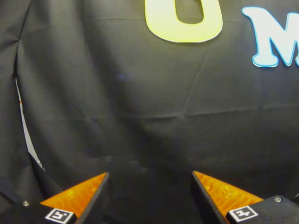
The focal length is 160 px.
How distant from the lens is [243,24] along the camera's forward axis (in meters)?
0.462

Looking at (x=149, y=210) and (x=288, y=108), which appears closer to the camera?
(x=288, y=108)

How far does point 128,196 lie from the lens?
60.3cm

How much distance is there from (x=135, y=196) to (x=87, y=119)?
41.2 centimetres

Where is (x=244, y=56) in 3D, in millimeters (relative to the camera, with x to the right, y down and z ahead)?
(345, -227, 491)

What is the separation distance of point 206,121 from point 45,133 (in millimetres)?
577

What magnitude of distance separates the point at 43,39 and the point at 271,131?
0.952m

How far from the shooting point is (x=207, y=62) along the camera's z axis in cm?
51.2

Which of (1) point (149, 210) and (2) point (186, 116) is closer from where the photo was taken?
(2) point (186, 116)

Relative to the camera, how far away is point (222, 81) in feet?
1.699

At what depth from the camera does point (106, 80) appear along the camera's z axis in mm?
521

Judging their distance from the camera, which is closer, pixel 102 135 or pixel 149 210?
pixel 102 135

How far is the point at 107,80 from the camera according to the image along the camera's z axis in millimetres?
522

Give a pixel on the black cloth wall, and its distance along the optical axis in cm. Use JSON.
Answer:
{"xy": [139, 112], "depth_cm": 54.1}

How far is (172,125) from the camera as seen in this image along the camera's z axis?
54.9cm

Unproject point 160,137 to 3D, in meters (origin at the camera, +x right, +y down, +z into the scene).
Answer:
(0.038, 0.101, 0.558)

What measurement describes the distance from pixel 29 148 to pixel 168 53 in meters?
0.663

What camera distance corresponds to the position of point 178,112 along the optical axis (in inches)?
21.35
